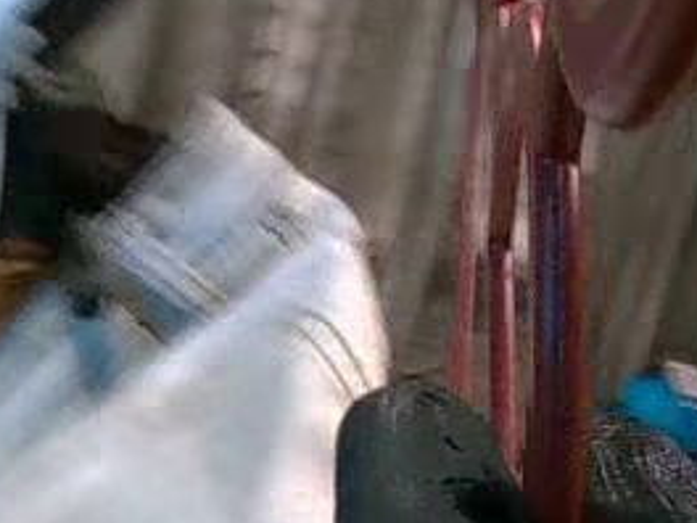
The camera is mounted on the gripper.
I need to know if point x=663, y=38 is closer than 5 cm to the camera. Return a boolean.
False
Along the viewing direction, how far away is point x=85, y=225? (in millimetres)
326 mm.
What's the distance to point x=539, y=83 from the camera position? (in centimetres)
7.6 cm.
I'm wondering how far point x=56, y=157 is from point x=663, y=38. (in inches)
10.9 in.
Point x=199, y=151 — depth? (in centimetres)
33.7 cm.
